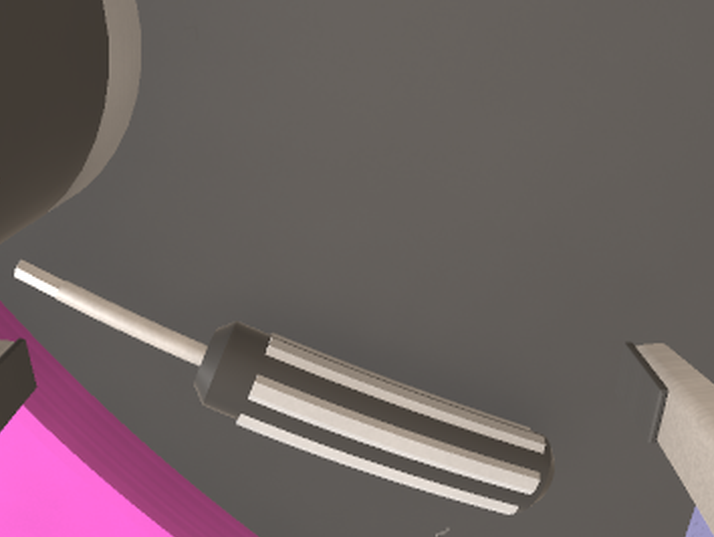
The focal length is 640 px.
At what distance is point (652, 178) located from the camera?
111 mm

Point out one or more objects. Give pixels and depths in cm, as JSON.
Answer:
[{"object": "screwdriver", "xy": [343, 408], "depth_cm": 11.2}]

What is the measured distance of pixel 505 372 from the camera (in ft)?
0.42

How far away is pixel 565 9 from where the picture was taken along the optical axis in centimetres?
10.0

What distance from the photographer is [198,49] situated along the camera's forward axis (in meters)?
0.10
